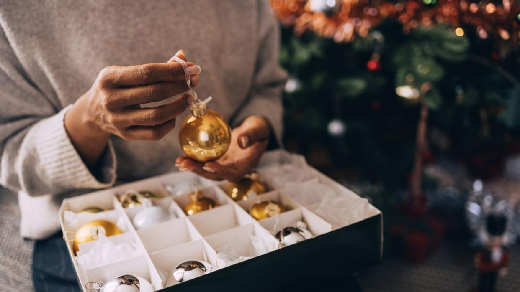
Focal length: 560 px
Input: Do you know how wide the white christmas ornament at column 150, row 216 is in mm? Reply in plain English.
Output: Approximately 48 mm.
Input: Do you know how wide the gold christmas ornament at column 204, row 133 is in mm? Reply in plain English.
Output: Approximately 64 mm.
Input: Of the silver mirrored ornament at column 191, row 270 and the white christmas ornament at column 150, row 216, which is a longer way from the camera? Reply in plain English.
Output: The white christmas ornament is deeper.
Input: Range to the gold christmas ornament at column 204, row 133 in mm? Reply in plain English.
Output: It's 677 mm away.
